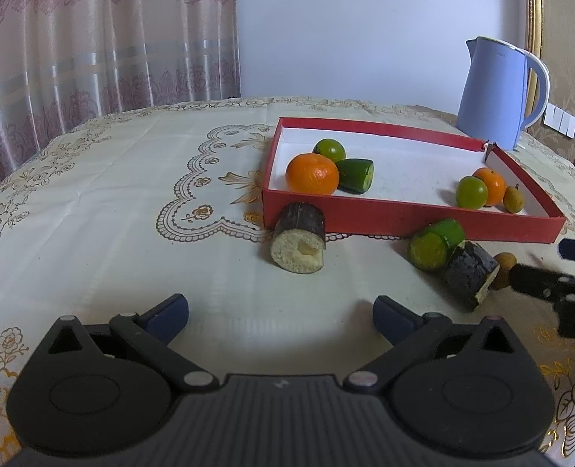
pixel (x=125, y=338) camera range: 0.07 metres
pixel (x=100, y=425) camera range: 0.04 metres
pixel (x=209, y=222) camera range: 0.21 metres
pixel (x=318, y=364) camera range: 0.12 metres
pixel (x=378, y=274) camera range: 0.17 metres
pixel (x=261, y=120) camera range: 0.42 metres
